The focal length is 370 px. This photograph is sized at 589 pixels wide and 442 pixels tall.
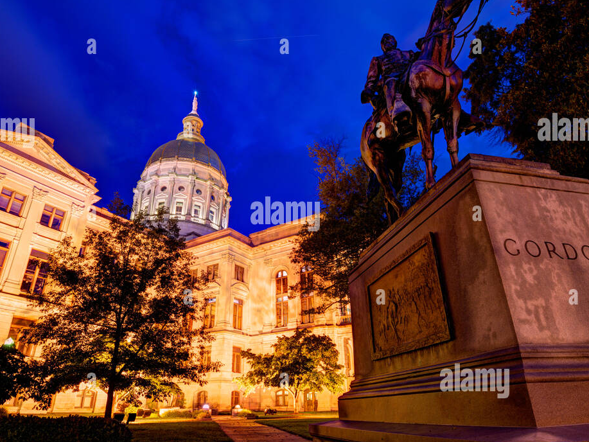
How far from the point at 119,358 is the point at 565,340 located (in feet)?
43.7

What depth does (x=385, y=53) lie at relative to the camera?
630cm

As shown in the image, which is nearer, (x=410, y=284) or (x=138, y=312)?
(x=410, y=284)

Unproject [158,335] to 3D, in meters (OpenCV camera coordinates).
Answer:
(-5.06, 4.26, 13.15)

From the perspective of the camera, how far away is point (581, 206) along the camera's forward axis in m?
3.43

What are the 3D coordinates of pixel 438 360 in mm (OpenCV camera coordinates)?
(1332, 1300, 3359)

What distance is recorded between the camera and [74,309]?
42.0 ft

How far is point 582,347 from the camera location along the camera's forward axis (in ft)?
8.42

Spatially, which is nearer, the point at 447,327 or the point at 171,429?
the point at 447,327

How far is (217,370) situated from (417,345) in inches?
503

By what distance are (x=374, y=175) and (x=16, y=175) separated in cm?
3326

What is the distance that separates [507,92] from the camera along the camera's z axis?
11017 mm

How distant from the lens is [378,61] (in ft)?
20.3

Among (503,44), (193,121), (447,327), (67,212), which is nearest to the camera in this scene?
(447,327)

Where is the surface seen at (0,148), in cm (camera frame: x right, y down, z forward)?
(-2316, -561, 2854)

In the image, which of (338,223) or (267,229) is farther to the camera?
(267,229)

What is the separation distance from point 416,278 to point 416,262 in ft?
0.57

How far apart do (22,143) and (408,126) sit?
35724 millimetres

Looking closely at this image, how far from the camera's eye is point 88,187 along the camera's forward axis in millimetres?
33821

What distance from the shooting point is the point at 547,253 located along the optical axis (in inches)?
119

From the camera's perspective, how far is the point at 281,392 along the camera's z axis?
36.1 m

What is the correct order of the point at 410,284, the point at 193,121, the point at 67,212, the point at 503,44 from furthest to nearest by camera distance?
the point at 193,121
the point at 67,212
the point at 503,44
the point at 410,284

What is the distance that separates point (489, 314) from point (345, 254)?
1370 cm
